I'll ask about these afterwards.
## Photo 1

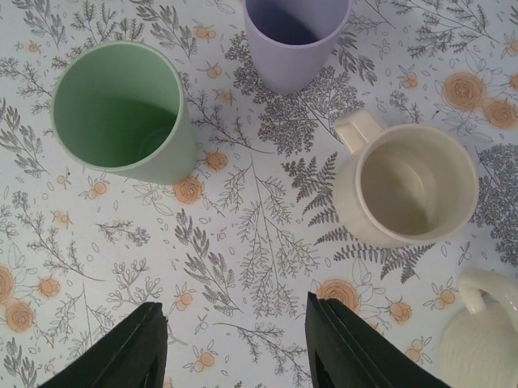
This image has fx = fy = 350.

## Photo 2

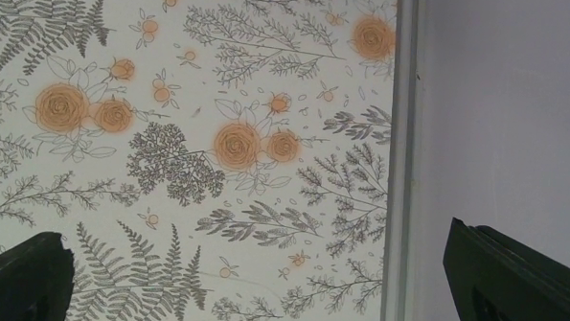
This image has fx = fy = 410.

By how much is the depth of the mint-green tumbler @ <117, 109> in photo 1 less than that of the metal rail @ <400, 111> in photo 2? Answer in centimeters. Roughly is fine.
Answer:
12 centimeters
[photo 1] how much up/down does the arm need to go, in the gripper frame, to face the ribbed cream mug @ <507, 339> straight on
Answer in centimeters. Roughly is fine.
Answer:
12 centimeters down
